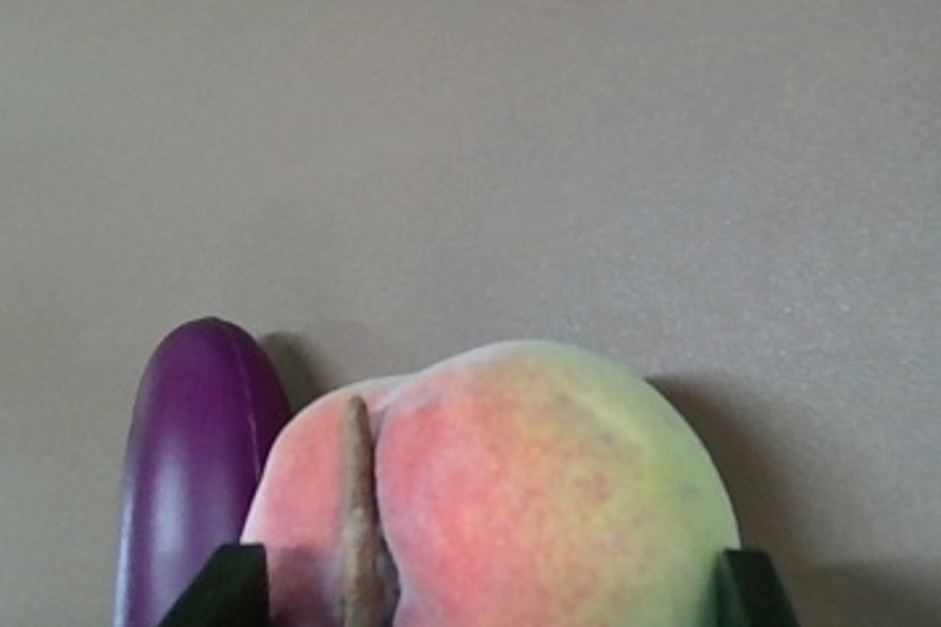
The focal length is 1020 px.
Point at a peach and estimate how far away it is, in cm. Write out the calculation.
Location: (494, 530)
Endpoints: (273, 602), (712, 584)
Apparent size = √((712 − 273)² + (602 − 584)²) = 439 px
True size ≈ 6.4 cm
Distance from the camera = focal length × true size / apparent size = 1020 × 6.4 / 439 = 14.9 cm
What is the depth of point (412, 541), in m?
0.14
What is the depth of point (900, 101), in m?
0.19
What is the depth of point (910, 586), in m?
0.18
